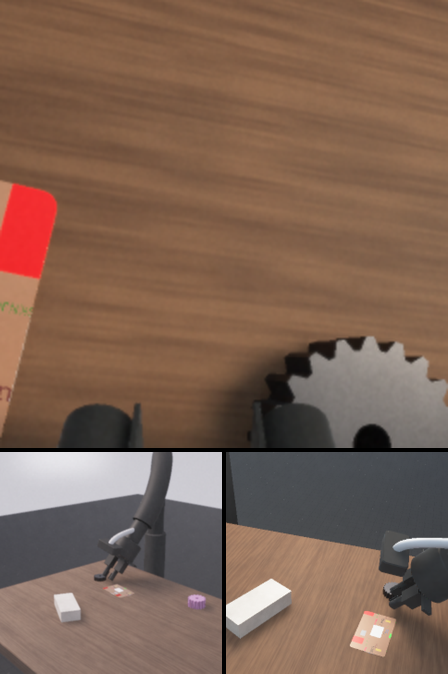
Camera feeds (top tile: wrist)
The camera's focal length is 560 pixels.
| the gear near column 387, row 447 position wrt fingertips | right by 3.4 centimeters / down by 1.0 centimeters / forward by 0.7 centimeters |
